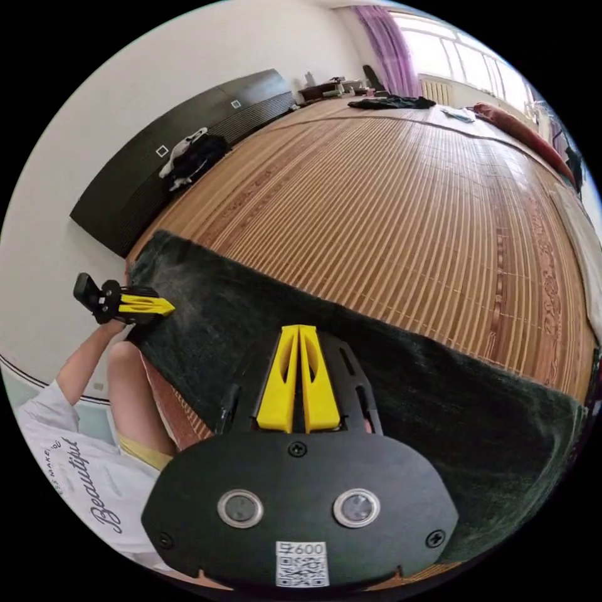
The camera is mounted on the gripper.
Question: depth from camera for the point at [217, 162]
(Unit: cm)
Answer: 80.4 cm.

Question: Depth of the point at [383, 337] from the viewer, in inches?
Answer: 6.8 in.

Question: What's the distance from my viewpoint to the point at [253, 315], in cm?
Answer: 25.5 cm.

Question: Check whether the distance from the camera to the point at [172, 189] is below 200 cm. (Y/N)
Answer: Y.

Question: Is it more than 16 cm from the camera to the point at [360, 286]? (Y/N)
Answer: Y.

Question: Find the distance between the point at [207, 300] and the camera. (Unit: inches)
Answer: 11.9 in.

